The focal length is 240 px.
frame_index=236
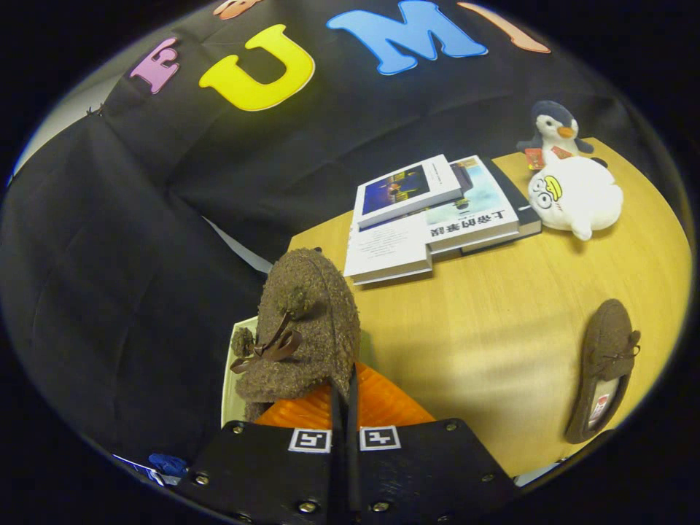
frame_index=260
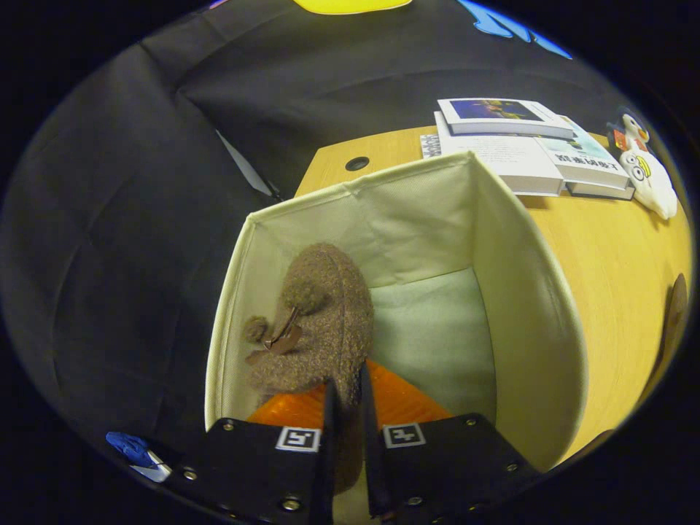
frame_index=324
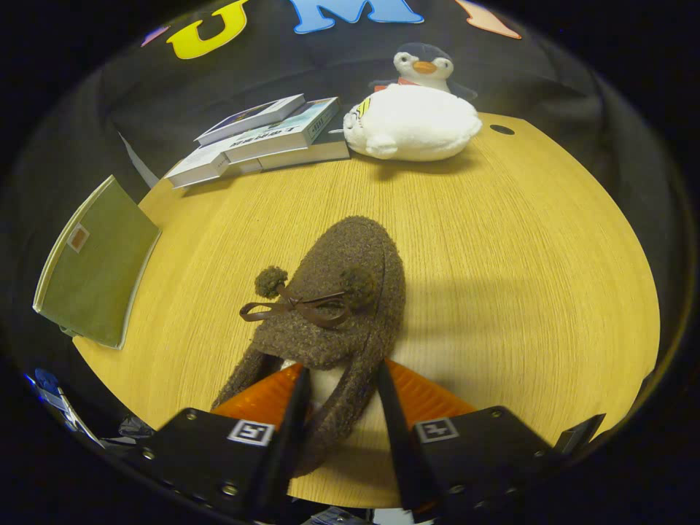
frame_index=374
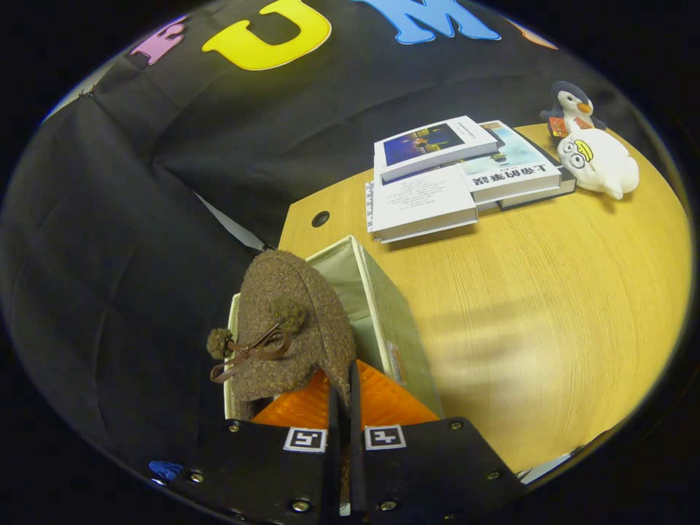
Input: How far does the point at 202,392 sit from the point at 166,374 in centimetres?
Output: 13.9
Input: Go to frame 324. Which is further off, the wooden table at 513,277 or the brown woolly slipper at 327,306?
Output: wooden table
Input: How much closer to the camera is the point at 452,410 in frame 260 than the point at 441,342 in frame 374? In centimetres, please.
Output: 10.7
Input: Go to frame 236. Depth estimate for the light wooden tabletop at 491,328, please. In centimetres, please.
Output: 29.9
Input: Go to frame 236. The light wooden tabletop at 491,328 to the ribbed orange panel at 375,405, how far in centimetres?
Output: 29.5
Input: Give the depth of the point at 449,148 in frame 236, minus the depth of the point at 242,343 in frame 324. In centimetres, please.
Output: 37.6
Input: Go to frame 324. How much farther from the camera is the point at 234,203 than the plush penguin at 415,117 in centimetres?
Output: 10.2
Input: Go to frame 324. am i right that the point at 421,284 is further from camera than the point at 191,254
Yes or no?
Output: no
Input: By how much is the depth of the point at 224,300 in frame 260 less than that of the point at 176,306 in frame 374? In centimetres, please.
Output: 44.8
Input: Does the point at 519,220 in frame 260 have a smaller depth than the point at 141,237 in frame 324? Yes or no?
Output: yes
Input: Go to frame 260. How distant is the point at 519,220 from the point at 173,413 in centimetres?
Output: 81.8
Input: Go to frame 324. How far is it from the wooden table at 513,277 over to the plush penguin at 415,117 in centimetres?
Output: 23.2
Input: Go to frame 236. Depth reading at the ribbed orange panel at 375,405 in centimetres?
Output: 8.7
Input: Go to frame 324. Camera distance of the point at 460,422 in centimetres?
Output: 6.0
